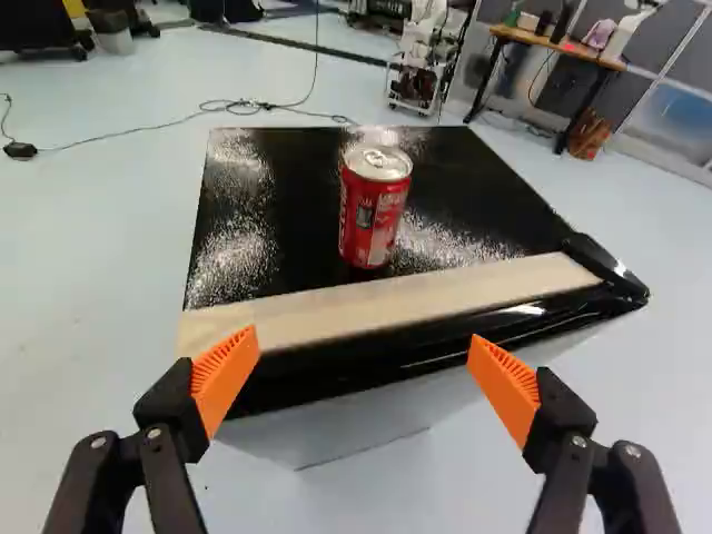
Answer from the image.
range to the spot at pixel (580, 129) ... 2.41m
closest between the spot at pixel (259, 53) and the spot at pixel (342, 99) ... the spot at pixel (342, 99)
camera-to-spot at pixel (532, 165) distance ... 2.25m
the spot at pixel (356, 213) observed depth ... 0.25m
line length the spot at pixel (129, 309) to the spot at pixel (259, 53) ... 3.61m
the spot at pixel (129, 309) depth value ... 1.03m
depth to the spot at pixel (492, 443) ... 0.92m
